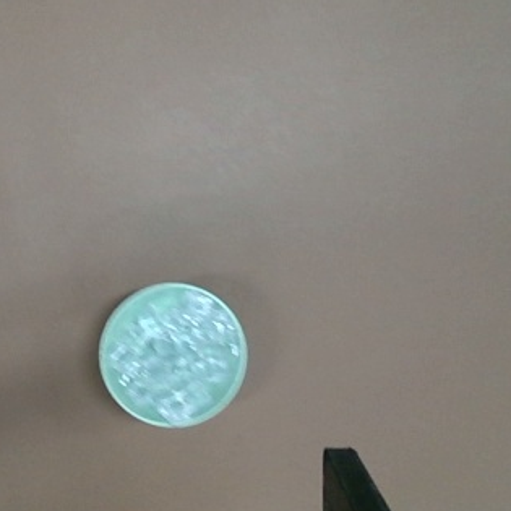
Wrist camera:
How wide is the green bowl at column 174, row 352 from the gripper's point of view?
13.4 cm

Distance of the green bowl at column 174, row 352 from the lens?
58.7 cm

